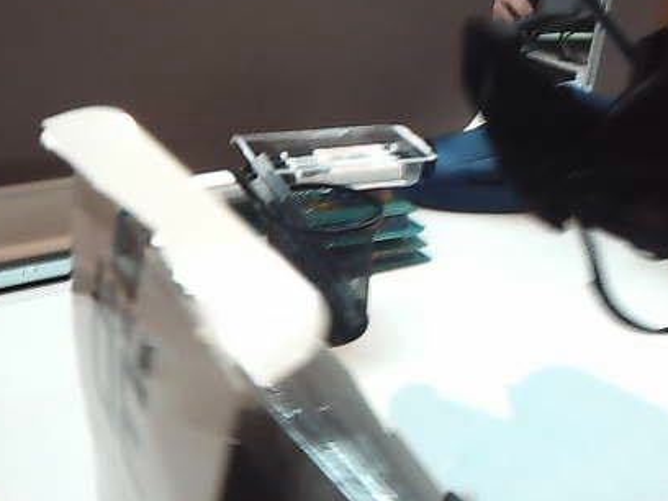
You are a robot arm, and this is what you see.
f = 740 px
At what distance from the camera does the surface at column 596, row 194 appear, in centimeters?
Somewhere near 30.5 cm.
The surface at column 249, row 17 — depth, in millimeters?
About 742 mm from the camera.
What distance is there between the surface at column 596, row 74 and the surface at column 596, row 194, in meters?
That's roughly 0.803 m.
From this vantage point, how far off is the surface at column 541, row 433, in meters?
0.493 m or so.
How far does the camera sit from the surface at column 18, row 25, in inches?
I'd estimate 25.0 in.
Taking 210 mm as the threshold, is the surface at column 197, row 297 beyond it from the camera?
Nope
